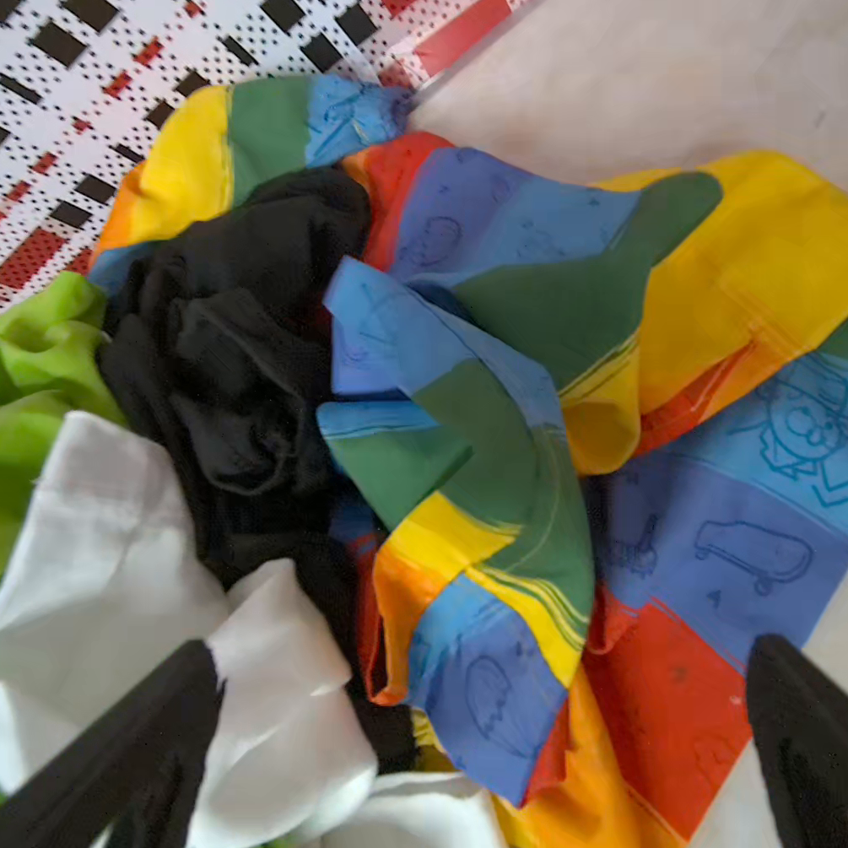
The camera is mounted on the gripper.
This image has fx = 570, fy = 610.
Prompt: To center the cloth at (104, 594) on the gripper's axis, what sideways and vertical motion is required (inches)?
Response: 4.6in left, 2.1in down

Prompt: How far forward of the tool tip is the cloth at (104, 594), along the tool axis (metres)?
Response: 0.065m

